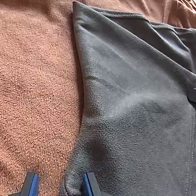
Please tell me the depth of pixel (124, 173) as seen from the camera.
(A) 6.8 centimeters
(B) 3.4 centimeters
(C) 1.7 centimeters
(D) 13.5 centimeters
Answer: D
Is pixel (17, 109) in excess of 10 centimeters from the lens?
(A) Yes
(B) No
Answer: A
Is pixel (18, 5) nearer than 40 centimeters to the camera or not?
(A) Yes
(B) No
Answer: A
Depth reading at pixel (72, 73)?
(A) 17.1 centimeters
(B) 10.7 centimeters
Answer: A
Can you estimate how far pixel (78, 24) is from pixel (18, 5)?
(A) 3.4 centimeters
(B) 7.2 centimeters
Answer: B
does pixel (78, 24) sit further than 8 centimeters away from the lens
(A) Yes
(B) No
Answer: A
What's the range from the camera to pixel (94, 8)?
(A) 22.9 centimeters
(B) 53.6 centimeters
(C) 15.0 centimeters
(D) 35.1 centimeters
Answer: A
Pixel (140, 99) is how far from the camera?
(A) 18.2 centimeters
(B) 73.1 centimeters
(C) 36.5 centimeters
Answer: A
